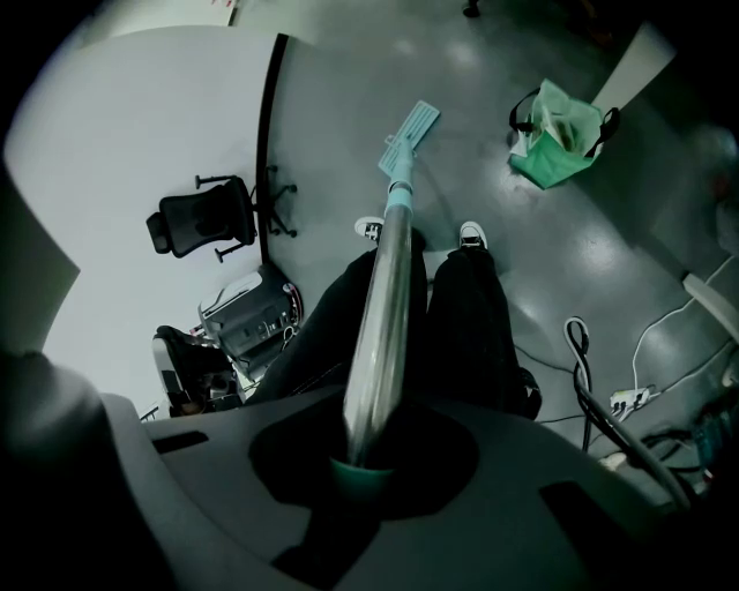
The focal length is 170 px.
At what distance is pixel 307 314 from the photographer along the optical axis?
186.1 cm

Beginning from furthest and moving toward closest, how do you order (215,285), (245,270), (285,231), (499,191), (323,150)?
(245,270) > (215,285) > (285,231) > (323,150) > (499,191)

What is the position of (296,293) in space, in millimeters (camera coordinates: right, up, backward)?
(-795, 20, -1764)

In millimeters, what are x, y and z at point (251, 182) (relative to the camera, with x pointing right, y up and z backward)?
(-1083, 1022, -1226)

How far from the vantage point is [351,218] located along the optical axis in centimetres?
92.3

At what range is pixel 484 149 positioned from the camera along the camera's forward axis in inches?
16.57

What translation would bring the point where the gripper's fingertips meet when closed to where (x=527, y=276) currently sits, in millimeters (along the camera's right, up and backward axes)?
(568, 122, -392)

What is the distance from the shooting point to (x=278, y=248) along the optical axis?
1.66 m

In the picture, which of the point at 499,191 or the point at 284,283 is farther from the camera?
the point at 284,283

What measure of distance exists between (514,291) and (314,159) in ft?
4.16

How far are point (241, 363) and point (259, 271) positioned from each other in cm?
115.5

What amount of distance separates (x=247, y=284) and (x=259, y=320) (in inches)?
16.64

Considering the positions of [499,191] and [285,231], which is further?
[285,231]

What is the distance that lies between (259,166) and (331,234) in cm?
105.5

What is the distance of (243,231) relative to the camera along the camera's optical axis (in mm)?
1024

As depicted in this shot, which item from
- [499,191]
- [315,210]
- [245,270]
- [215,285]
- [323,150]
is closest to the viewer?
[499,191]

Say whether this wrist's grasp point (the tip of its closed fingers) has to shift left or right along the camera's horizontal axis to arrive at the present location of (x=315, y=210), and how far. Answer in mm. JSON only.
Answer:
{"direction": "left", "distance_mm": 365}

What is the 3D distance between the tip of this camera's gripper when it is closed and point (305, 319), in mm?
2015

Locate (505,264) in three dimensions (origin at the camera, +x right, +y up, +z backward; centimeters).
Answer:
(49.1, 11.3, -53.8)

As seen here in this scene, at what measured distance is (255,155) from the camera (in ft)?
3.58

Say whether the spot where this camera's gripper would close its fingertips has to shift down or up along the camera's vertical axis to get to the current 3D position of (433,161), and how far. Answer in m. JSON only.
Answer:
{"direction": "up", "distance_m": 0.567}

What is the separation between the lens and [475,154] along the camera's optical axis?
44.7 centimetres

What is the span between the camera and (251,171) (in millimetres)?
1157

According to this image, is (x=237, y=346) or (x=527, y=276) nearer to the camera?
(x=527, y=276)

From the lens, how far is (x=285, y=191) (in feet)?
3.67

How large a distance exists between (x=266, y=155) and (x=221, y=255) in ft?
3.20

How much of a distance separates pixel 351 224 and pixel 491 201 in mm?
698
